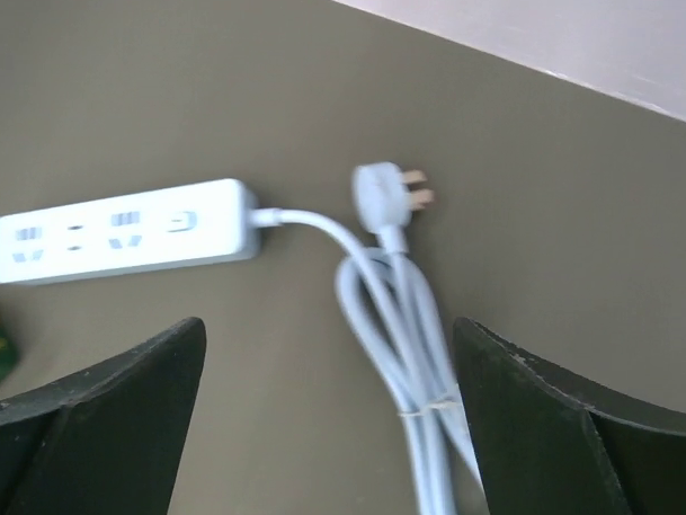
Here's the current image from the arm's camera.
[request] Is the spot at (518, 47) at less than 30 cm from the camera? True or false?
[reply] True.
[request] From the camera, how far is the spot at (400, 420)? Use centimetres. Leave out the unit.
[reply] 23
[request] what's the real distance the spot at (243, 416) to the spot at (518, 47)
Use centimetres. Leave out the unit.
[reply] 26
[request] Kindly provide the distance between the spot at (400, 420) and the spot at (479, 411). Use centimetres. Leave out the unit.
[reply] 12
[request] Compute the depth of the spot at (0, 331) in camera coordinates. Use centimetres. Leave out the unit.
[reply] 29
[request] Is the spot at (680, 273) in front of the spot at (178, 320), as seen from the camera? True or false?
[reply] True.
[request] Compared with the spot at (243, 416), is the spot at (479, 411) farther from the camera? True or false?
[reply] False.
